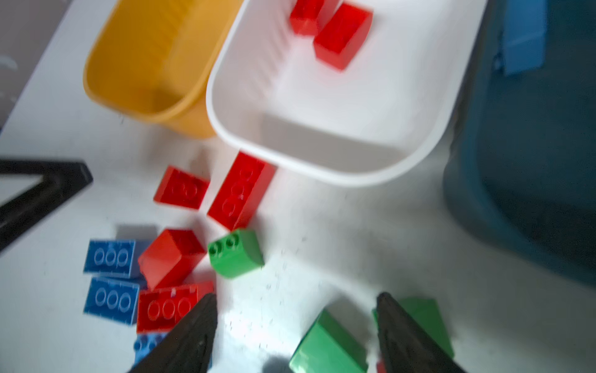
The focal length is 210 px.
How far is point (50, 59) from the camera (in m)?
0.375
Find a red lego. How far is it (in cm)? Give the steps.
Pixel: (239, 197)
Edge pixels: (223, 183), (259, 202)
Span in the image = √((259 − 223)² + (202 − 183)²) = 41 px
Physical span ≈ 3.7 cm
Distance from the camera = focal length × physical span ÷ span in the image = 210 × 3.7 ÷ 41 = 19.0 cm
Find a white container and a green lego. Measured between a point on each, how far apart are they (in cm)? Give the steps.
White container: at (348, 127), depth ≈ 19.0 cm
Green lego: at (234, 253), depth ≈ 16.6 cm
Difference in the image plane ≈ 13.8 cm
Depth difference = 19.0 − 16.6 = 2.4 cm
Straight-line distance = √(difference in the image plane² + depth difference²) = √(13.8² + 2.4²) = 14.0 cm
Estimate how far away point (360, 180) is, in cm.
11.5
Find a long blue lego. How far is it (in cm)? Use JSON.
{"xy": [112, 257], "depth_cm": 21.3}
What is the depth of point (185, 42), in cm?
27.7
